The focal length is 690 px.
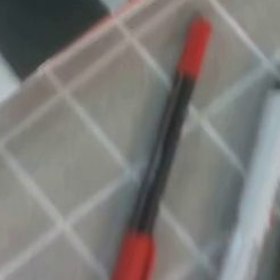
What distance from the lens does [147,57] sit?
1.006ft

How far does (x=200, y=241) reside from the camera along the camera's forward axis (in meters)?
0.306

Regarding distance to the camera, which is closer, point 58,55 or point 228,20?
point 58,55

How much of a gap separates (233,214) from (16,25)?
124 millimetres

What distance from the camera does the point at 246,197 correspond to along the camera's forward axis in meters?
0.297

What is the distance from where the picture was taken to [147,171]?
11.94 inches

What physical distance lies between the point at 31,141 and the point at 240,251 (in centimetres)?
10.1

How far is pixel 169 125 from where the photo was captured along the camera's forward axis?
30.1 centimetres

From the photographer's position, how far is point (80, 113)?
1.005 ft

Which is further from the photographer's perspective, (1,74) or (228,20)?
(228,20)

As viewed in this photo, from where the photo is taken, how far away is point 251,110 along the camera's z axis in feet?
1.008

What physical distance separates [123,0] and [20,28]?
0.148 ft

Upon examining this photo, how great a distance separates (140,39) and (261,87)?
0.057 meters

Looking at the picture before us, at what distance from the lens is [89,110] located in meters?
0.306

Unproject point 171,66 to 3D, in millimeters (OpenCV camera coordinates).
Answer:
(14, -33, 307)

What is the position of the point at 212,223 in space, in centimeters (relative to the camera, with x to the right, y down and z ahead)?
(3.1, 3.6, 30.7)
